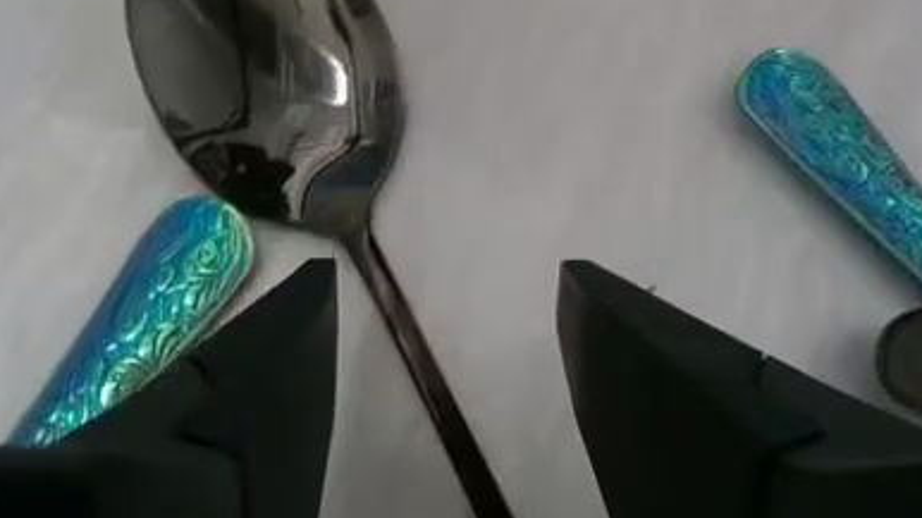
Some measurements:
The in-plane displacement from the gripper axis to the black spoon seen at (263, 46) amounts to 3.1 cm to the left and 2.6 cm up.
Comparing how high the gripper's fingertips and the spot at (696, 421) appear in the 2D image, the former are higher.
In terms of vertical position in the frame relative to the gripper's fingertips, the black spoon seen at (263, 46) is further up.
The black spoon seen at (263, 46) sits 6.2 cm from the gripper's fingertips.
